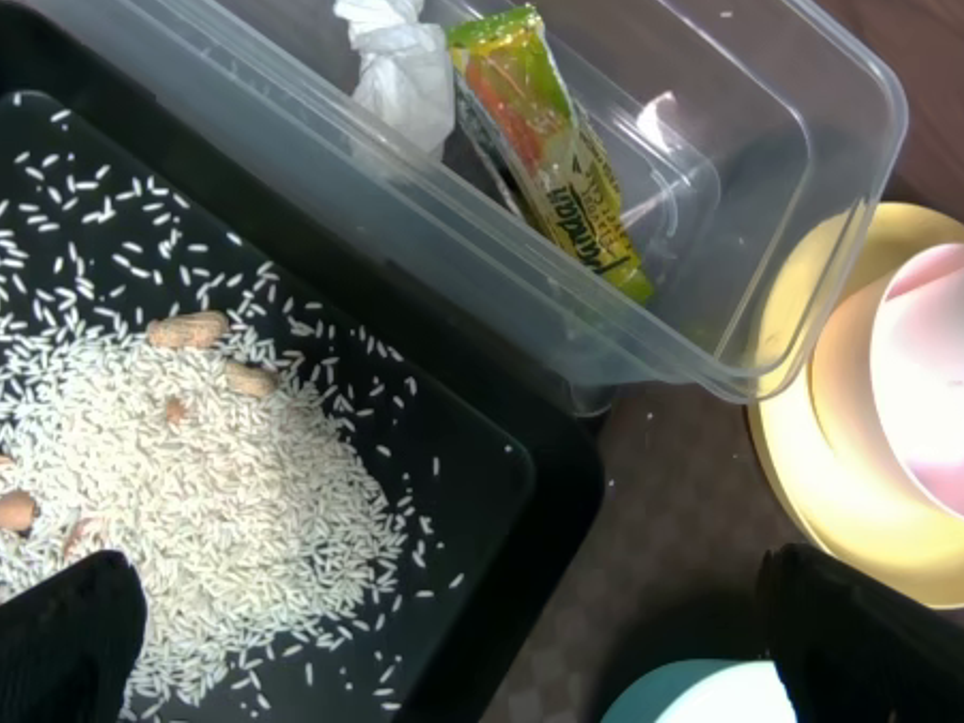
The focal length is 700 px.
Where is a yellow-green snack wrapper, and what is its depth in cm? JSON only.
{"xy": [522, 120], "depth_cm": 27.8}
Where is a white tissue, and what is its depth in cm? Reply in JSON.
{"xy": [405, 90], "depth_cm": 25.4}
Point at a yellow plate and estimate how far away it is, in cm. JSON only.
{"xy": [950, 561], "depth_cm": 31.4}
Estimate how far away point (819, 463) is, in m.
0.310
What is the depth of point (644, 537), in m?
0.287
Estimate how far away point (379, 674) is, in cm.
24.8
